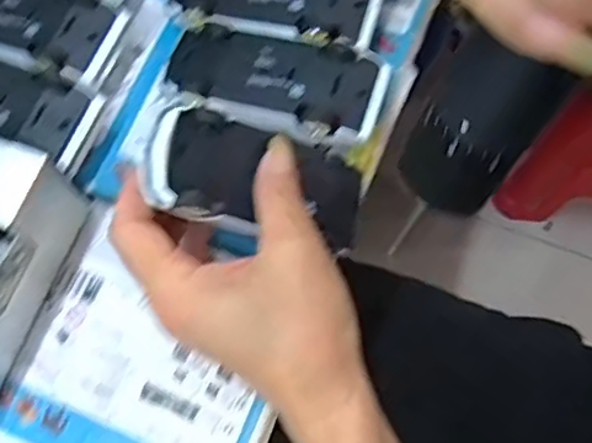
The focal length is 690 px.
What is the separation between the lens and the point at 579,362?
0.530 m

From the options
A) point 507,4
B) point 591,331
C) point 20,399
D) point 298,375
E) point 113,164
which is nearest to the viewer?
point 507,4

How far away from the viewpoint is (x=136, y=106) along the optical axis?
417mm

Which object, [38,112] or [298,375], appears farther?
[38,112]

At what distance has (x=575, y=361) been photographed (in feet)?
1.739

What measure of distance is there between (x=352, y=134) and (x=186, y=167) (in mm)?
103

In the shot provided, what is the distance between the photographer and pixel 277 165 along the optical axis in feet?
1.093

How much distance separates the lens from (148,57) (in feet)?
1.397

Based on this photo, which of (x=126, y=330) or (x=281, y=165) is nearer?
(x=281, y=165)

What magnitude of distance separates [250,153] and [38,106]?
0.443ft

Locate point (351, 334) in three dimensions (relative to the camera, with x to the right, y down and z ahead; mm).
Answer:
(24, 49, 303)

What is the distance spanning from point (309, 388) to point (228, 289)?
54 mm

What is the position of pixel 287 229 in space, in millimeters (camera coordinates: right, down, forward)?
(-4, 4, 308)

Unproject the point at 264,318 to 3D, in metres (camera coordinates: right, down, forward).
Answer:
(-0.014, 0.040, 0.288)

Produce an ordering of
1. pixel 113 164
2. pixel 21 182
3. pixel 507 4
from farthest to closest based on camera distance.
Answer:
pixel 113 164 → pixel 21 182 → pixel 507 4

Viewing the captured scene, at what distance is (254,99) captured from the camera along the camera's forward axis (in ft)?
1.263

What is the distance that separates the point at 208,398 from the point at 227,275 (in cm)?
10.2

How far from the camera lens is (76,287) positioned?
0.387 m

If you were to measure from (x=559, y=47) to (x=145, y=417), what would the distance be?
0.946 feet

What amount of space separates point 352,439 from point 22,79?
0.267 metres

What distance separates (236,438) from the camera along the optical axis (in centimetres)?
36.5

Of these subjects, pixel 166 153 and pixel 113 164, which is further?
pixel 113 164

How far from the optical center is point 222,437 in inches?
14.34
